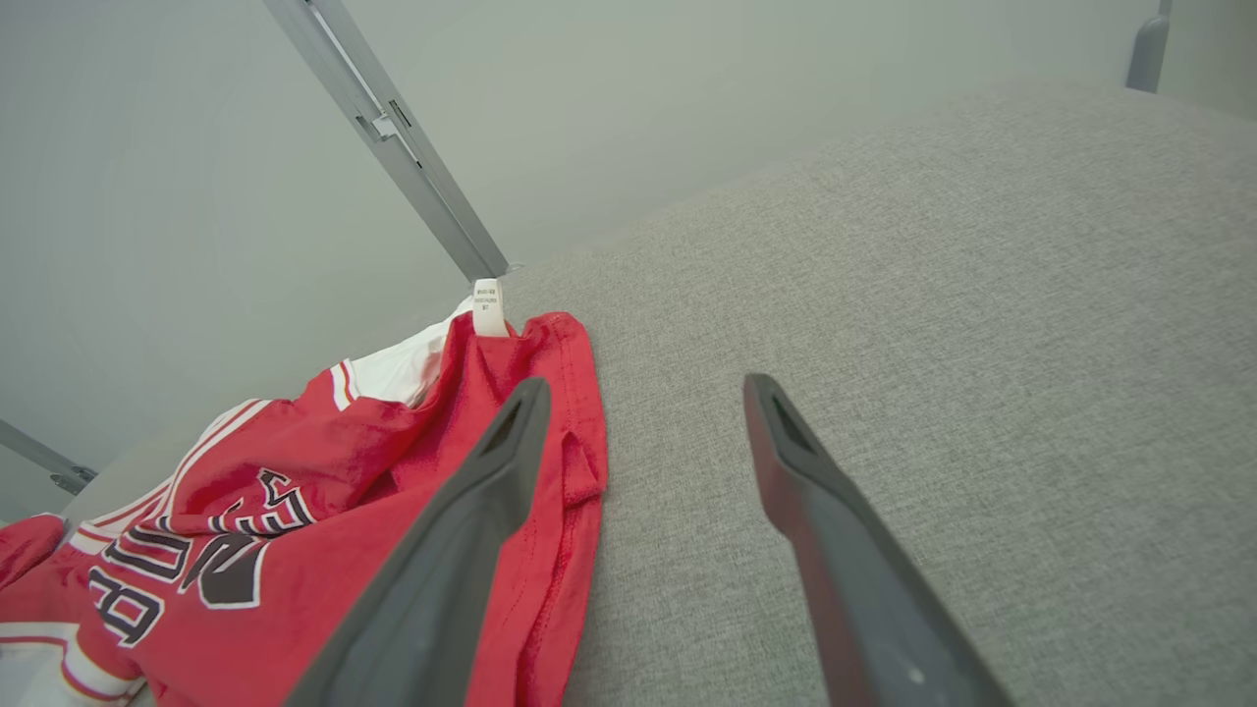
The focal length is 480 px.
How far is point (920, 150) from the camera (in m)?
0.33
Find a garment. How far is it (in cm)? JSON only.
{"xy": [216, 575], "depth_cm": 21.4}
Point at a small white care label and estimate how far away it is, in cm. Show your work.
Position in the image: (486, 291)
Edges: (486, 279), (491, 336)
Size in pixels = √((491 − 486)² + (336 − 279)²) = 57 px
True size ≈ 3.1 cm
Distance = focal length × true size / size in pixels = 480 × 3.1 / 57 = 26.1 cm
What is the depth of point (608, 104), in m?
0.61
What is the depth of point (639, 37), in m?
0.57
